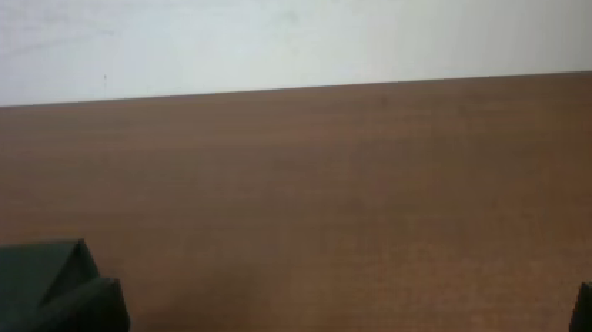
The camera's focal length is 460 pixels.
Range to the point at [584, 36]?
Approximately 54.3 centimeters

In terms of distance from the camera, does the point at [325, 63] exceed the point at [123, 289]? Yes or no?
Yes

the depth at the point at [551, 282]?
Approximately 30.1 centimeters

